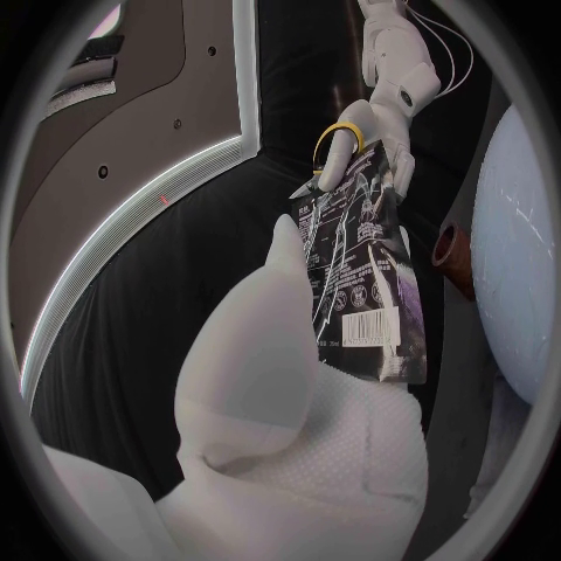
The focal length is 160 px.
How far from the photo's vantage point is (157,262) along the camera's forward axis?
762mm

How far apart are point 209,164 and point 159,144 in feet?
1.52

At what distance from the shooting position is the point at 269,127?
1129 millimetres

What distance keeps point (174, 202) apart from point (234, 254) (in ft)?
2.70

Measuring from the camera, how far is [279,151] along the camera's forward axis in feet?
4.06

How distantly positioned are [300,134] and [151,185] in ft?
4.02

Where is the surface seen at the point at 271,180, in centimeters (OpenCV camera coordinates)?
(-7.8, -62.4, 113.8)

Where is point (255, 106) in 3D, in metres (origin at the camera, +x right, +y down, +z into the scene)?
(-0.220, -1.161, 1.006)

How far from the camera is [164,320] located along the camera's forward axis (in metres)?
0.60

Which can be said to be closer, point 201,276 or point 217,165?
point 201,276

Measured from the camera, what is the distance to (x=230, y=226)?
2.924 ft

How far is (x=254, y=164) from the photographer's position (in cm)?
130.2

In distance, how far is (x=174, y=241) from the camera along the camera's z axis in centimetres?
84.0

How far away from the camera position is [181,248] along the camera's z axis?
810 millimetres

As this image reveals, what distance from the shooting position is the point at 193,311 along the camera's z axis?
626 mm

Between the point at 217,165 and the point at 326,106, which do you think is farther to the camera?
the point at 217,165

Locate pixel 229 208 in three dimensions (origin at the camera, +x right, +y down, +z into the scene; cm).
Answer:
(-34.6, -38.4, 97.9)

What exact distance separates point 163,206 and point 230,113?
831 millimetres

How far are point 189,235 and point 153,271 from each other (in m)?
0.28

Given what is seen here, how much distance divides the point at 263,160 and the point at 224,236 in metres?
0.85

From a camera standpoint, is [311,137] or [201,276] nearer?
[201,276]
